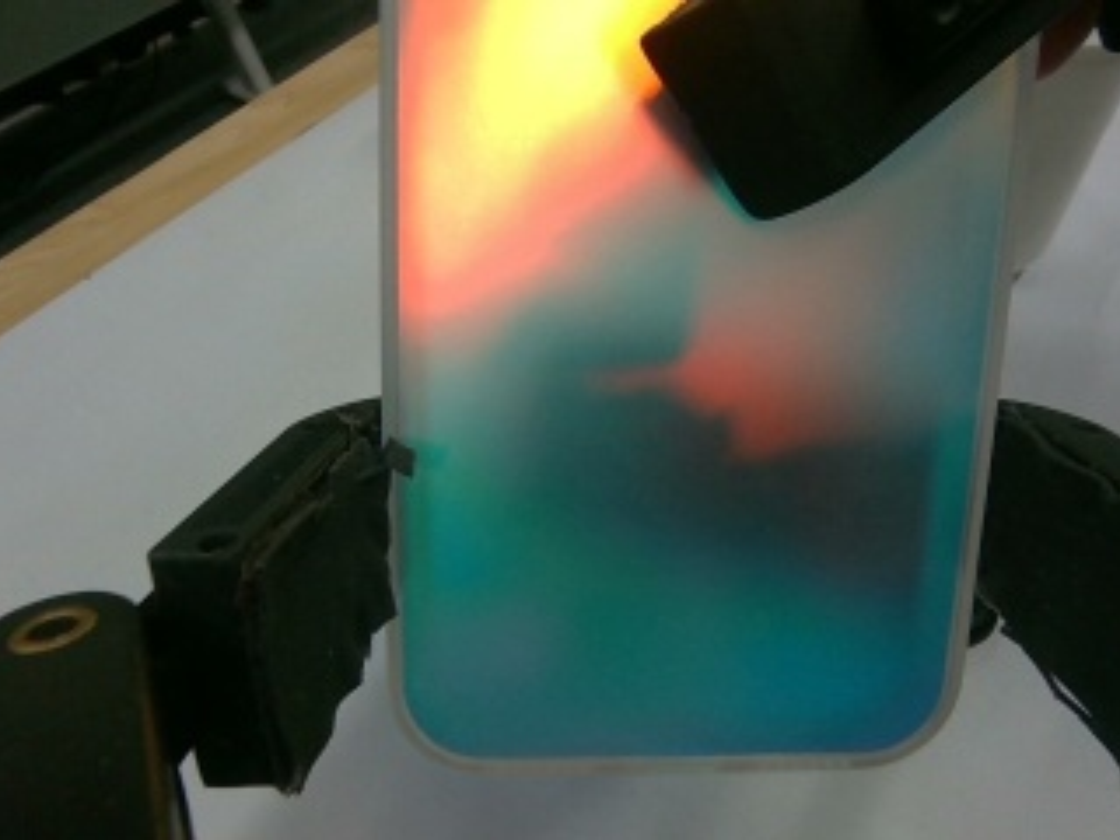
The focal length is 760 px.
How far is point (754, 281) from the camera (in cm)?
8.7
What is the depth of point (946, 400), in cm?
9.0
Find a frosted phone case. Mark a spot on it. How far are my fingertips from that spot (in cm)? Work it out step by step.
Where the fingertips would meet: at (685, 465), depth ≈ 11.2 cm
Frosted phone case: at (691, 386), depth ≈ 9.0 cm
Forward = object depth - fingertip depth = 9.0 - 11.2 = -2.2 cm
Right of the fingertips ≈ -0.1 cm
Down from the fingertips ≈ -1.1 cm
Straight-line distance = √(forward² + right² + down²) = √((-2.2)² + (-0.1)² + (-1.1)²) = 2.5 cm
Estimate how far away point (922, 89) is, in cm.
7.2
